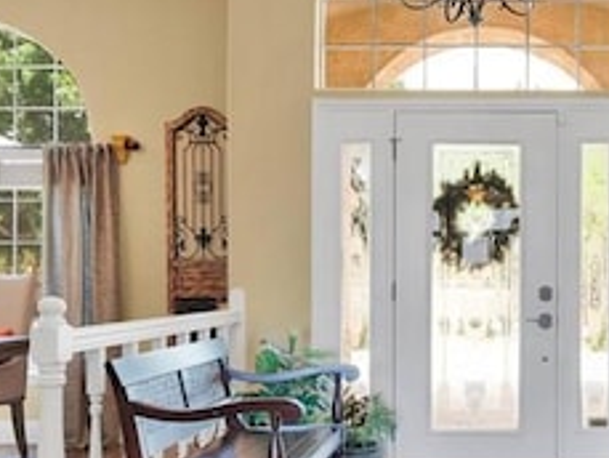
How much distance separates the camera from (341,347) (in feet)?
16.2

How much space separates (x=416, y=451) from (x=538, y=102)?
6.93 ft

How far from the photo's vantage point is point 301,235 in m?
4.99

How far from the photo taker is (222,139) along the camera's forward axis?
20.2 feet

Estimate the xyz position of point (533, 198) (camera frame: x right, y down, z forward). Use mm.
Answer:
(1308, -175, 4715)

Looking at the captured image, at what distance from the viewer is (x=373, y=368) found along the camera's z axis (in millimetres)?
4890

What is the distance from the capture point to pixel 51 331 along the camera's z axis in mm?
3110

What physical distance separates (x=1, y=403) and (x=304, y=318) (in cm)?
198

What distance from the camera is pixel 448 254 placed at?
4.80 meters

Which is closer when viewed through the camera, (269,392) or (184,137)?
(269,392)

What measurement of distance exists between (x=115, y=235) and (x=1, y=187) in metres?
0.92

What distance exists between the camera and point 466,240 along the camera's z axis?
4784mm

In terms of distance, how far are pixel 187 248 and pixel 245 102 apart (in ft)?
4.84

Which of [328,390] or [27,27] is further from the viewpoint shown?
[27,27]

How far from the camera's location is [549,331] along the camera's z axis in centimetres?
468

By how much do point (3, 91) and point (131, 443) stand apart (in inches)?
173

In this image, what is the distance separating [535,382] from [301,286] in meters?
1.45

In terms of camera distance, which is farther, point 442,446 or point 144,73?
point 144,73

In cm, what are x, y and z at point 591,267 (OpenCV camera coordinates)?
(164, 22, 467)

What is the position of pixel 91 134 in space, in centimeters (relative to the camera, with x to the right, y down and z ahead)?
(-147, -68, 654)

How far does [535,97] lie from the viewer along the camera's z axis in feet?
15.6
